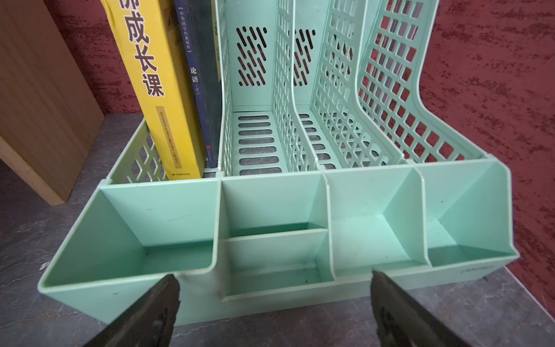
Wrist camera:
- pixel (93, 171) depth from viewpoint: 10.8 inches
- farther from viewpoint pixel (42, 171) vs pixel (108, 208): pixel (42, 171)
- pixel (385, 198) range from camera: 7.7 inches
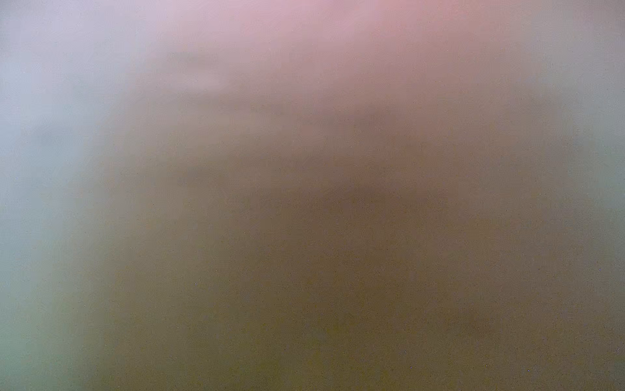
- pixel (206, 310) depth from viewpoint: 2.3 inches
- pixel (411, 346) range from camera: 2.3 inches
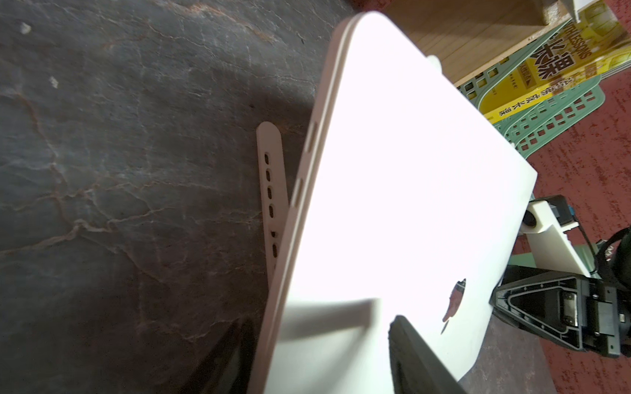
- pixel (348, 371) depth from viewpoint: 4.1 inches
- pixel (613, 171) range from camera: 22.8 inches
